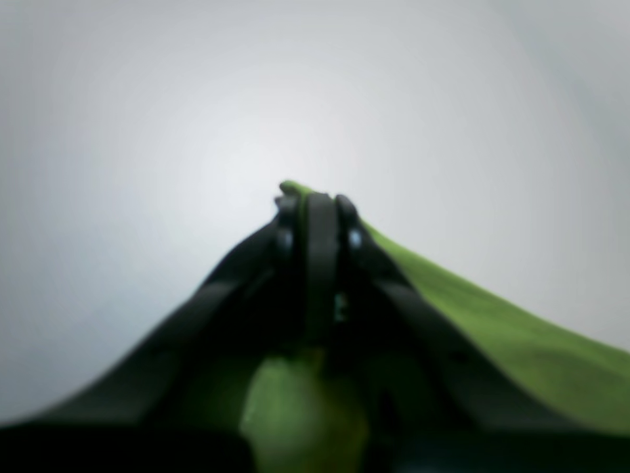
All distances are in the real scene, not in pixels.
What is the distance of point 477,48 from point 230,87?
0.115m

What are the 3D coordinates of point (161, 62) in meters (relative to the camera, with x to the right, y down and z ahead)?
(-0.056, -0.063, 0.129)

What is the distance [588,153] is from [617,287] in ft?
0.200

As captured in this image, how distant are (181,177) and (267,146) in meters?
0.032

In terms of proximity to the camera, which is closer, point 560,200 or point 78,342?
point 78,342

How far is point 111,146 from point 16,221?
36 millimetres

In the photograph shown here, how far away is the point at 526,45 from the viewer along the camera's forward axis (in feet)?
0.568

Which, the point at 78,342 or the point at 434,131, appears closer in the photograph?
the point at 78,342

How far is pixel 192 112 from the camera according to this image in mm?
126

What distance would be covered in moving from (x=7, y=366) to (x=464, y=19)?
21.9 centimetres

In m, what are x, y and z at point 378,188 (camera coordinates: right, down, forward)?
(0.024, -0.018, 0.135)

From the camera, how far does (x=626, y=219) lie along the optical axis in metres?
0.159

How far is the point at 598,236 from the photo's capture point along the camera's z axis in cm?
15.3

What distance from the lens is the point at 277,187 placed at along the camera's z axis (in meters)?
0.126

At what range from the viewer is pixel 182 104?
0.126 m

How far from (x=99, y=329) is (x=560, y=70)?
22.3 cm

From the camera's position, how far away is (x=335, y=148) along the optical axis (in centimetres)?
13.5

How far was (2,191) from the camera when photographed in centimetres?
10.6

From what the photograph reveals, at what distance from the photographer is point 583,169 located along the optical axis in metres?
0.161

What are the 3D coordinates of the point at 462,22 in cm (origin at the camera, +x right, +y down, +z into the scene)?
(6.9, -10.0, 16.8)
